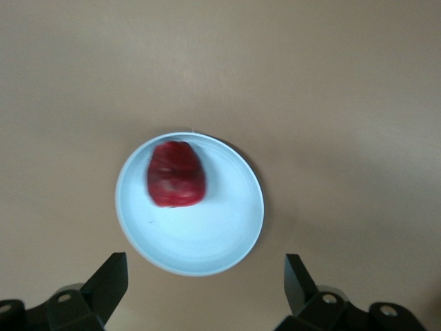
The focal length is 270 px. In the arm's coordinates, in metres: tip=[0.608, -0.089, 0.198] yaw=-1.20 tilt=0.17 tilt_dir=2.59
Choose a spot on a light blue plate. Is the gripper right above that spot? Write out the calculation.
Light blue plate: pixel (189, 241)
Where the gripper would land: (234, 188)
Offset right in the image ~ -0.064 m
Offset up in the image ~ -0.080 m
Image right, in the arm's axes = (cos(yaw), sin(yaw)) = (cos(-1.20), sin(-1.20)) = (0.362, -0.932)
Image up, in the arm's axes = (-sin(yaw), cos(yaw)) = (0.932, 0.362)
Move = offset right * image right + offset up * image up = -0.064 * (0.362, -0.932) + (-0.080) * (0.932, 0.362) = (-0.098, 0.031) m
New position = tip + move = (0.608, -0.089) + (-0.098, 0.031) = (0.510, -0.058) m
Length of the move = sqrt((-0.098)**2 + 0.031**2) = 0.103 m
Lined up (within 0.02 m)? 0.103 >= 0.02, so no
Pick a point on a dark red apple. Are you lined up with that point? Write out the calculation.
Dark red apple: pixel (176, 174)
Where the gripper would land: (234, 188)
Offset right in the image ~ -0.055 m
Offset up in the image ~ 0.033 m
Image right, in the arm's axes = (cos(yaw), sin(yaw)) = (cos(-1.20), sin(-1.20)) = (0.362, -0.932)
Image up, in the arm's axes = (-sin(yaw), cos(yaw)) = (0.932, 0.362)
Move = offset right * image right + offset up * image up = -0.055 * (0.362, -0.932) + 0.033 * (0.932, 0.362) = (0.011, 0.063) m
New position = tip + move = (0.608, -0.089) + (0.011, 0.063) = (0.619, -0.026) m
Length of the move = sqrt(0.011**2 + 0.063**2) = 0.064 m
Lined up (within 0.02 m)? 0.064 >= 0.02, so no
